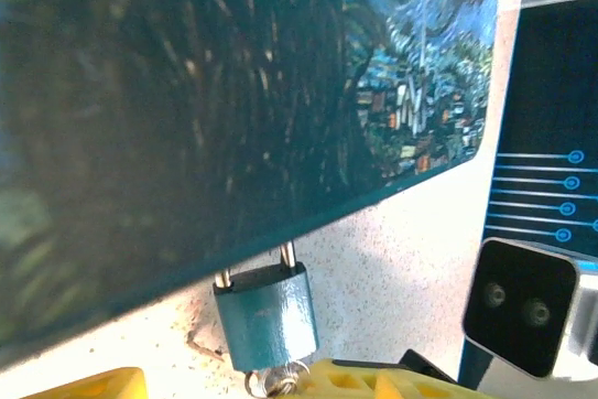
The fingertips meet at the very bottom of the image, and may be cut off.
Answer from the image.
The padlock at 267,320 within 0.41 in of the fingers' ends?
no
